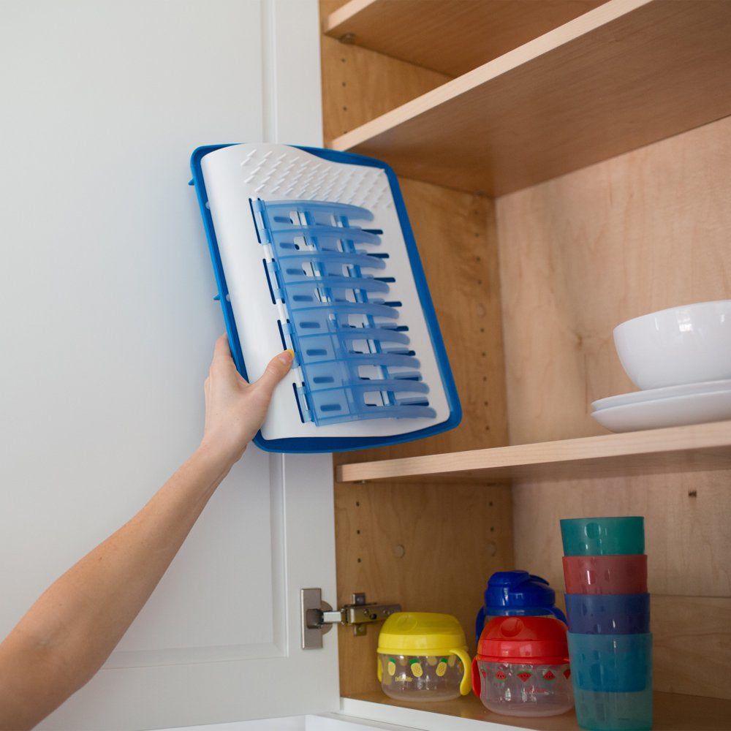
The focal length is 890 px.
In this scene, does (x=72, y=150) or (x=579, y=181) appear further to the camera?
(x=579, y=181)

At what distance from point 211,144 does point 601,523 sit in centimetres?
70

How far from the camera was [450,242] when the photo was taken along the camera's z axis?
1.41 metres

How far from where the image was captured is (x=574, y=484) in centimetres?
132

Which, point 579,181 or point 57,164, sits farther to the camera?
point 579,181

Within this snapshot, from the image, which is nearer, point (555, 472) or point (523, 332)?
point (555, 472)

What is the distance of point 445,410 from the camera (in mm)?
1161

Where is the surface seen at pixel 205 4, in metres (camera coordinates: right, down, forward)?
(-0.22, -0.49, 1.22)

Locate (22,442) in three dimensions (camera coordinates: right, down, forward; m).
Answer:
(-0.38, 0.09, 0.99)

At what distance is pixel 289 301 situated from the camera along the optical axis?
1.08 m

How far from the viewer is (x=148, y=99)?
3.78 ft

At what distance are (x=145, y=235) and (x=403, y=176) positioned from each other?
0.44 meters

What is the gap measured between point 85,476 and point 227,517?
0.19 meters

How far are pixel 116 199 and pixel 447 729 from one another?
0.74 metres

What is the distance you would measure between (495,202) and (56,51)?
729 millimetres

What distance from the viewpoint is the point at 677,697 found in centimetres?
112

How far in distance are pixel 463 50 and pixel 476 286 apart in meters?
0.38

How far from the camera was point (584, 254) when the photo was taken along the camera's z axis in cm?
135

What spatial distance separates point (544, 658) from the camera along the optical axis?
1013mm

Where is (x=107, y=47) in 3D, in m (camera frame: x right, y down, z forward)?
(-0.33, -0.40, 1.13)

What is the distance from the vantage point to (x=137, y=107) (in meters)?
1.14
